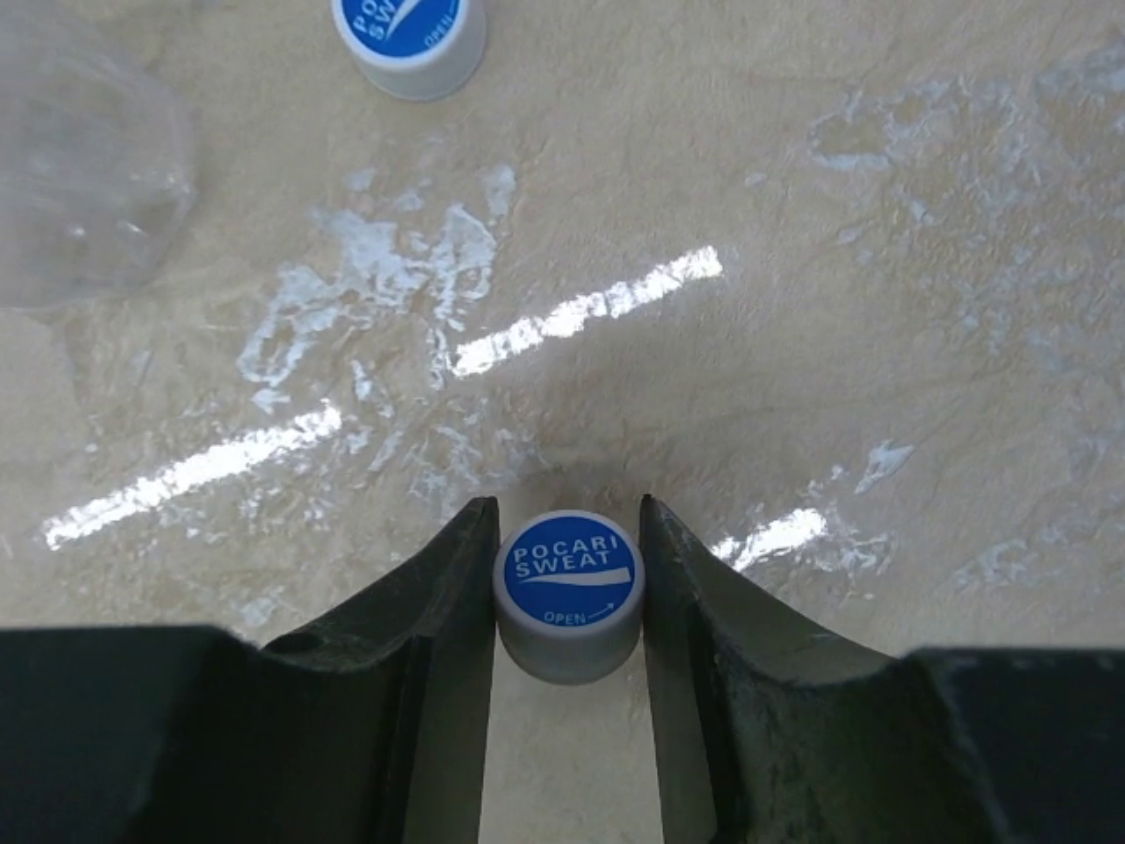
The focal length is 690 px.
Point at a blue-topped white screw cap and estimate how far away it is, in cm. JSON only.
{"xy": [419, 48], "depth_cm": 14.1}
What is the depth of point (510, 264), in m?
0.16
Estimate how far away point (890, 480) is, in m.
0.16
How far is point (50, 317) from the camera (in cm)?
16.4
